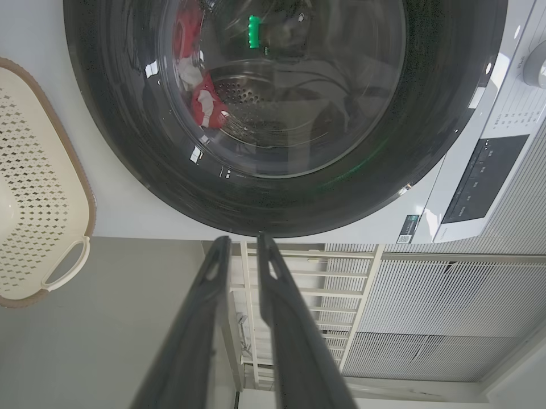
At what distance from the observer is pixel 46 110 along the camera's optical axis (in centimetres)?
35.8

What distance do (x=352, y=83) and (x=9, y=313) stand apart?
67.5 centimetres

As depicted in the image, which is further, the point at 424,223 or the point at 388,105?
the point at 424,223

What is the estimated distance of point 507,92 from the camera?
373 millimetres

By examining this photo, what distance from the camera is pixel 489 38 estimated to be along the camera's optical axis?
0.949ft

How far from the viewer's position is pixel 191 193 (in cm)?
41.3

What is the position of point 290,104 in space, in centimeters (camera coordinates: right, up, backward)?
(2.7, 15.6, -43.3)

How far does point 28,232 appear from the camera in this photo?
16.84 inches

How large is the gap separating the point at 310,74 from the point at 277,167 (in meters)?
0.14

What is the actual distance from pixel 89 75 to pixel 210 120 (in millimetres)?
180

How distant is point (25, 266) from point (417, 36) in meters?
0.61

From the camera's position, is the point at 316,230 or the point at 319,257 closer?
the point at 316,230

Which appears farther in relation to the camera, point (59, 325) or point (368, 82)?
point (59, 325)

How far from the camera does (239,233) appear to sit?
0.45 m

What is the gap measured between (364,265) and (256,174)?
5.137 feet

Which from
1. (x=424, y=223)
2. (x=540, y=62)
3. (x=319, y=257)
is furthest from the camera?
(x=319, y=257)

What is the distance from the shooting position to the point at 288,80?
1.377ft

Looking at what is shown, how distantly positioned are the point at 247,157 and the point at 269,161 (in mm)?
38

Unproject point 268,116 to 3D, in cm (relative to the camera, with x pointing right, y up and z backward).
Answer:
(-0.7, 14.3, -44.7)

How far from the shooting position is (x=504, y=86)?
1.204ft

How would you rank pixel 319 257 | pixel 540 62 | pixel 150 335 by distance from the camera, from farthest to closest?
pixel 319 257 → pixel 150 335 → pixel 540 62

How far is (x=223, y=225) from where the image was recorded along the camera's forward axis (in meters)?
0.44

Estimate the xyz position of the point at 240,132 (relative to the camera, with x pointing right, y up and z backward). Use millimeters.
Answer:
(-55, 122, -459)
